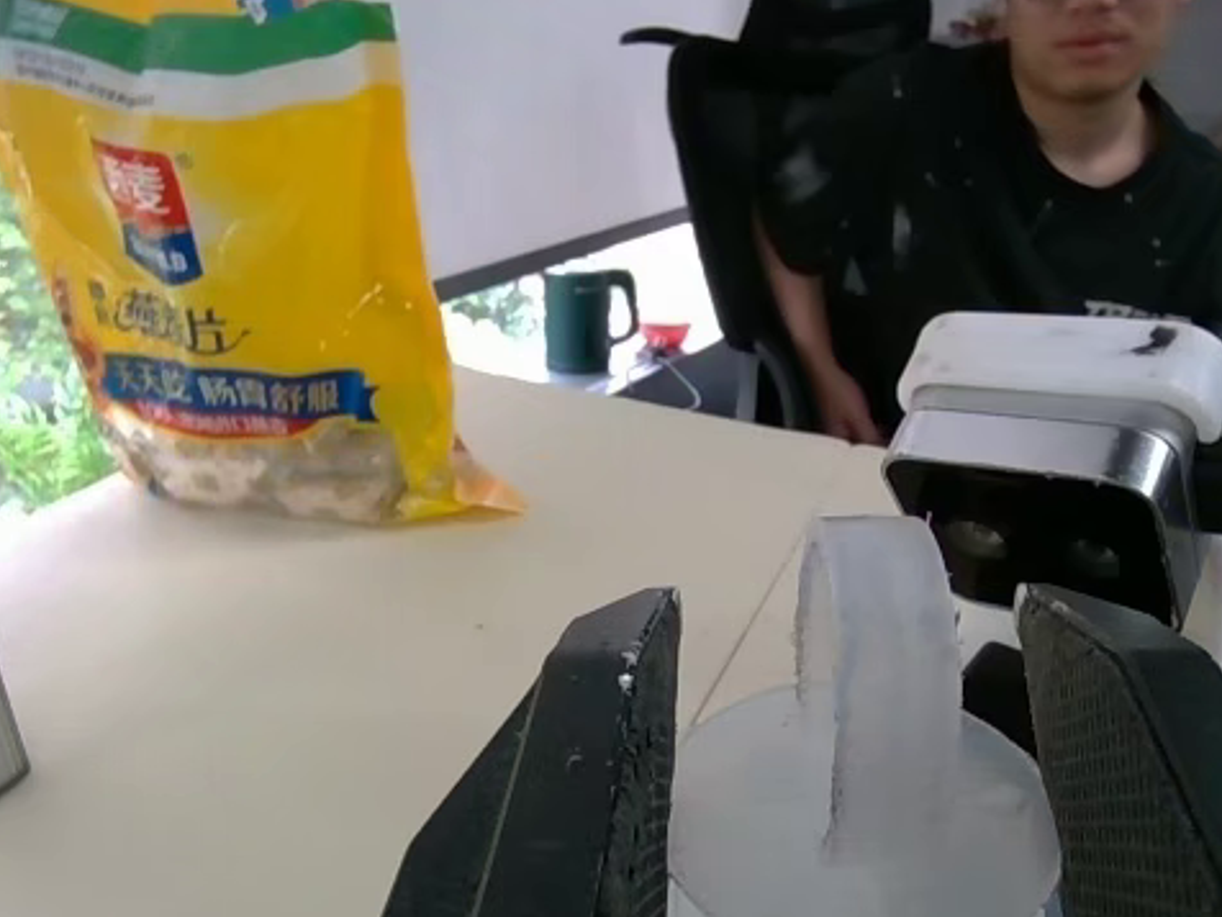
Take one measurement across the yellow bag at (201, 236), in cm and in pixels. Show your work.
True size ~ 18.6 cm
Edge pixels: (44, 277), (409, 182)
Apparent size = sqrt((409 - 44)**2 + (277 - 182)**2) = 377 px
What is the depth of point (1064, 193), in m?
0.93
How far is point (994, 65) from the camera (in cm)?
93.1
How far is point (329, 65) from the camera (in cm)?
43.2
